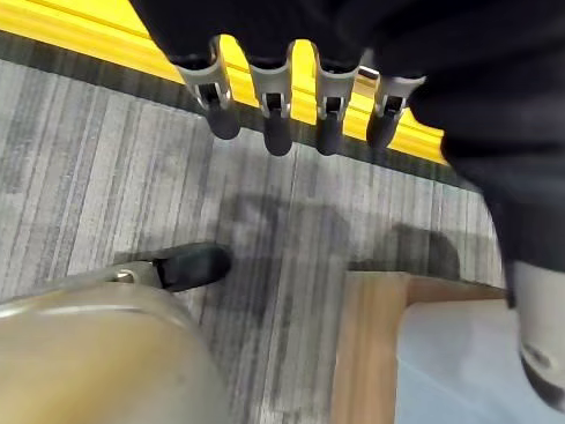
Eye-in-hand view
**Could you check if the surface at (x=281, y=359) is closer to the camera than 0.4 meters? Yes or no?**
No

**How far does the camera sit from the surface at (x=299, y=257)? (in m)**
0.67 meters

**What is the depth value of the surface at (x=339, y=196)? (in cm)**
71 centimeters

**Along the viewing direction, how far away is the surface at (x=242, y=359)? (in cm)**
63 centimeters

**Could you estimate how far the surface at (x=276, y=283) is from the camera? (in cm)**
66 centimeters

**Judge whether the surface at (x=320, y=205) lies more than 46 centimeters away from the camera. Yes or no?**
Yes

